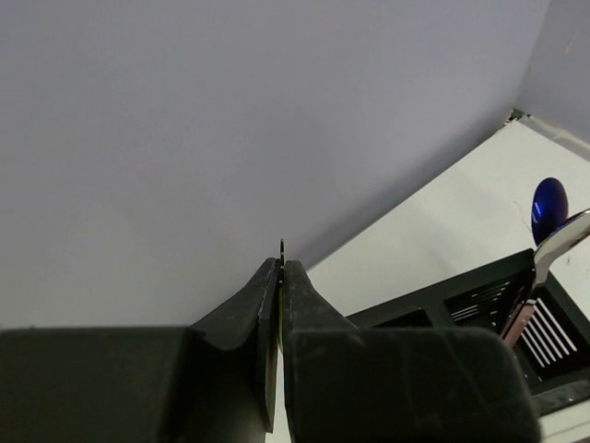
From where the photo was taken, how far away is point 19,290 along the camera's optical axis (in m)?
0.279

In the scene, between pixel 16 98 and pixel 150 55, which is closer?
pixel 16 98

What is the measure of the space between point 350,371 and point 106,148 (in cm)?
26.1

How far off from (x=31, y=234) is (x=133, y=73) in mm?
138

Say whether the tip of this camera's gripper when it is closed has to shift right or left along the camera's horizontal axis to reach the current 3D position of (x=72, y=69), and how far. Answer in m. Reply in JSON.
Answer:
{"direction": "left", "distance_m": 0.123}

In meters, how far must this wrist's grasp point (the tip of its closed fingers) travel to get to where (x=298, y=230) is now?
0.294

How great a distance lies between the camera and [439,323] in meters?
0.272

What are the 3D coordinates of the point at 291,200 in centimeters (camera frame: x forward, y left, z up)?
(39.7, 0.6, 2.8)

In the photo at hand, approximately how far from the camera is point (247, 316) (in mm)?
86

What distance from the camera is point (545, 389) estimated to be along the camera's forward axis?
238 mm

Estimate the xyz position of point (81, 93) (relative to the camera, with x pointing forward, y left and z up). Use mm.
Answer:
(214, 130, 80)

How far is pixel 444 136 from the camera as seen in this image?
0.494 m

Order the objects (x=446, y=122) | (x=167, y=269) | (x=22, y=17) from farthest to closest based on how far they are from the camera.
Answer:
(x=446, y=122)
(x=167, y=269)
(x=22, y=17)

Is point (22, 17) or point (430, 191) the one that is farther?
point (430, 191)

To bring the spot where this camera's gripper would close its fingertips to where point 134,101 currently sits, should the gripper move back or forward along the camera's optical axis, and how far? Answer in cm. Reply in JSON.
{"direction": "forward", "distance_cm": 8.5}

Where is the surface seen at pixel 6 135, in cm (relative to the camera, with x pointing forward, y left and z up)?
(20.7, 16.9, 5.3)

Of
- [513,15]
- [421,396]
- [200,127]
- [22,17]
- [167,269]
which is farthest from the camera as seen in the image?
[513,15]

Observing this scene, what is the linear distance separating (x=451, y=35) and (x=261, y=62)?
22.2 centimetres

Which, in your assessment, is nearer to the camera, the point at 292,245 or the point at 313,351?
the point at 313,351

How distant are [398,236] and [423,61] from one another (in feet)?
0.673

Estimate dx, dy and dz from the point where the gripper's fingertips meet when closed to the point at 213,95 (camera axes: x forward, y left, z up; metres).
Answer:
(0.114, 0.056, 0.112)

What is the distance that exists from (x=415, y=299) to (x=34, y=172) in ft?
0.932

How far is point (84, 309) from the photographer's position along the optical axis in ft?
1.085

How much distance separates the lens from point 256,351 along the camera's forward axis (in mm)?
75

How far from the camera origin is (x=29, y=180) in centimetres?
23.0

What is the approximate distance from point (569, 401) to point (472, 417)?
10.92 inches

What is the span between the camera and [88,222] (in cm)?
27.5
